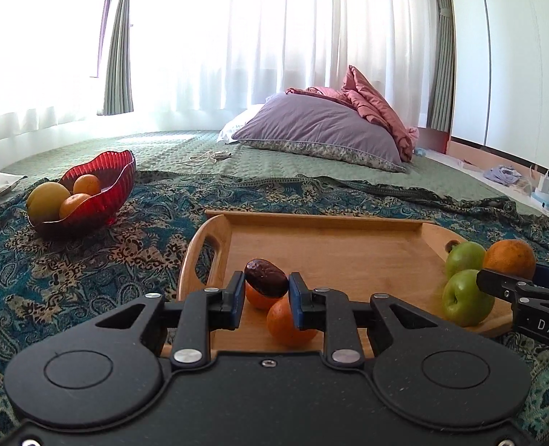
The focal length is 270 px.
The camera is separated from the red bowl seen at x=104, y=198 by 316 millimeters.
The Euclidean distance from the red bowl seen at x=104, y=198 to the tray seen at x=328, y=223 measures 324 millimeters.
In this photo, of the date seen at x=265, y=282 and pixel x=168, y=94, the one closer to the camera is the date seen at x=265, y=282.
When pixel x=254, y=292 and the tray seen at x=328, y=223 are compared by distance to the camera, the closer is pixel x=254, y=292.
